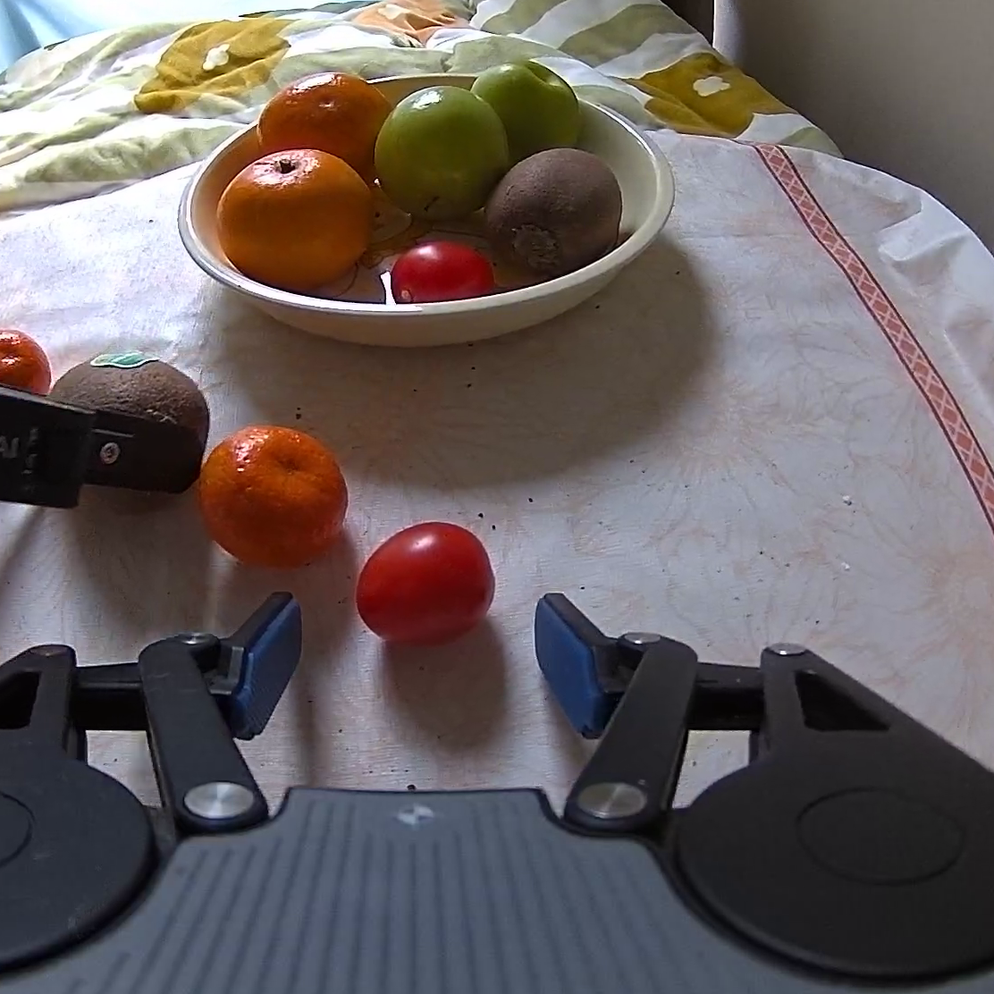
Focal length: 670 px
Prompt: From the camera's spot, on which side of the red tomato at <425, 587> should I tell someone to look for the smaller orange at <271, 486>, right or left?
Response: left

Prompt: Looking from the bottom of the picture upward, is the smaller orange at <271, 486> seen earlier than the large orange at <296, 216>?
Response: yes

Prompt: If this photo were rotated 90 degrees clockwise, would the red tomato at <425, 587> be above or below the smaller orange at <271, 486>?
Response: below

Prompt: Scanning this photo from bottom to top, which do you reach first, the large orange at <296, 216> or the smaller orange at <271, 486>?
Response: the smaller orange

